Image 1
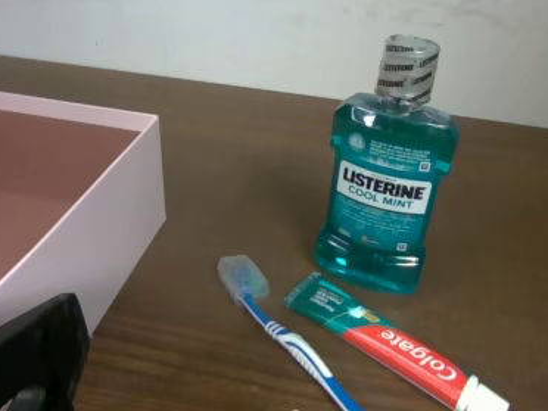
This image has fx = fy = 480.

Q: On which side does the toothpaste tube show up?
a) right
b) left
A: a
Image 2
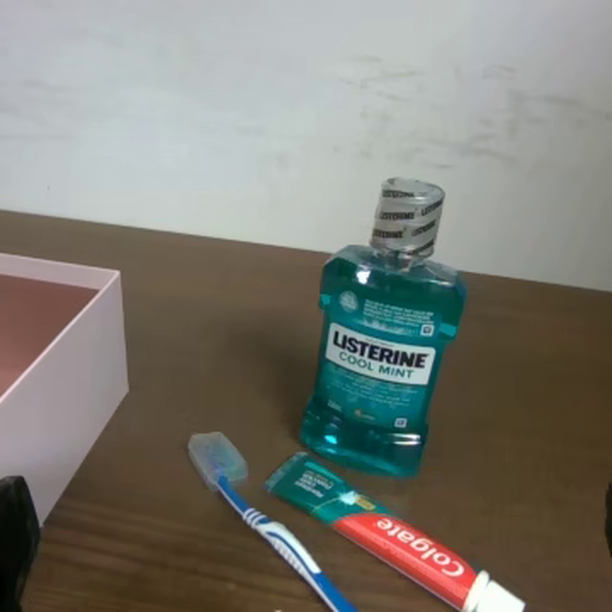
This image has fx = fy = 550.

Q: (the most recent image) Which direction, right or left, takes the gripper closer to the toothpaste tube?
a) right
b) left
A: a
